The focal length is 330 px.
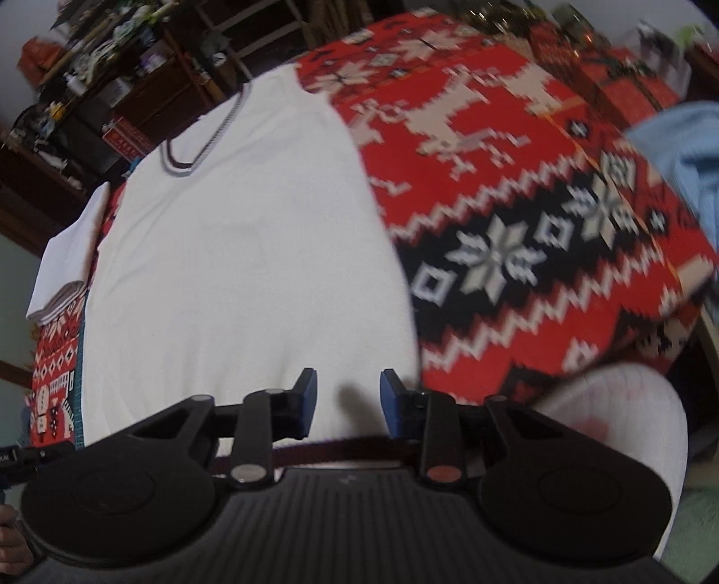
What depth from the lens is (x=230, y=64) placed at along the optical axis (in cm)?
139.4

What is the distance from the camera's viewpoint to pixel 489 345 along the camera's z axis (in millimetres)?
183

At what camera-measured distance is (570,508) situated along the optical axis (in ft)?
0.12

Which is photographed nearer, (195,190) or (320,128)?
(320,128)

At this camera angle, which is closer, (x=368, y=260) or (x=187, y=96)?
(x=368, y=260)

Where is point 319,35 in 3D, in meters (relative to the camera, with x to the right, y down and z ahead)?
(-0.140, -1.285, 1.282)

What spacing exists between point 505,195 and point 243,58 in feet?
6.20

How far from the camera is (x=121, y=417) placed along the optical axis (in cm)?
26.7

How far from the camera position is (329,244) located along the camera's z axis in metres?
0.24

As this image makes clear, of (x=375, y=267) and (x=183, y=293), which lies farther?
(x=183, y=293)

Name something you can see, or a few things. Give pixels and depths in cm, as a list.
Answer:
- red patterned tablecloth (516,215): 20.6 cm

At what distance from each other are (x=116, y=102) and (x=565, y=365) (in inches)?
84.67

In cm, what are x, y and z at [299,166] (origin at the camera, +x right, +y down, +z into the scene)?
(-4.5, -12.1, 29.6)

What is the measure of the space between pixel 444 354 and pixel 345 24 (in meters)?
1.61

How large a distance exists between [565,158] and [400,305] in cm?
17.9

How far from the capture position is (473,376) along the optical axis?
180mm

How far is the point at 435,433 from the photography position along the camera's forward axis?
0.07 meters

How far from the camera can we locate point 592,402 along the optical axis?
0.15 meters
